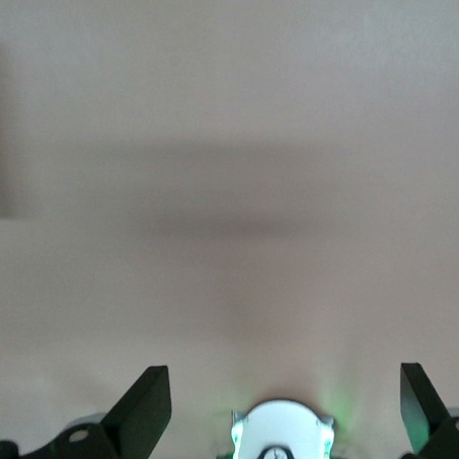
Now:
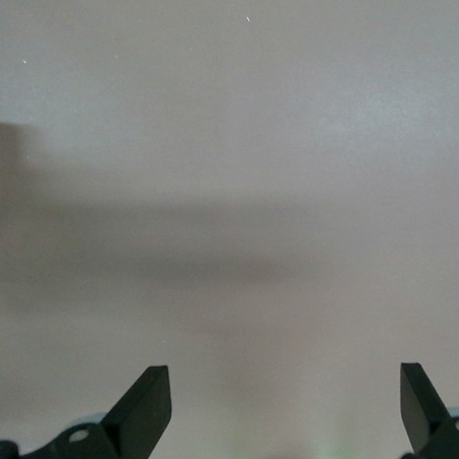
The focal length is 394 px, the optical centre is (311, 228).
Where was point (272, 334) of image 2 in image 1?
[271, 276]
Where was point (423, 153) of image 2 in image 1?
[427, 84]
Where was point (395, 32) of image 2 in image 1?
out of view
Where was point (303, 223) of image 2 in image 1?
[301, 162]
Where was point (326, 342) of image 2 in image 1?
[326, 283]
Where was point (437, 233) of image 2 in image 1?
[440, 171]
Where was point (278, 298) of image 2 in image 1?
[276, 239]
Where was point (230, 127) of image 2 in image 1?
[220, 58]
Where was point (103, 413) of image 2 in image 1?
on the gripper
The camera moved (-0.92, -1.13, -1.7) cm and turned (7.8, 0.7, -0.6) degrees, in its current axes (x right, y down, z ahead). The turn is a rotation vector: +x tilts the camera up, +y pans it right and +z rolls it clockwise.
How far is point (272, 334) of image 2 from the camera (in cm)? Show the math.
Match in image 1: (271, 276)
Lens distortion: small
Without the rotation = (271, 276) rotated by (-7.8, -0.7, 0.6) degrees = (264, 331)
Disparity in x = 264 - 272 = -8 px, too small to triangulate
Depth ~ 64.4 cm
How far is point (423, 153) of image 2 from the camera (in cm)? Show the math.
Match in image 1: (427, 84)
Lens distortion: small
Without the rotation = (427, 84) rotated by (-7.8, -0.7, 0.6) degrees = (419, 144)
Disparity in y = 144 - 153 = -9 px, too small to triangulate
Depth ~ 57.9 cm
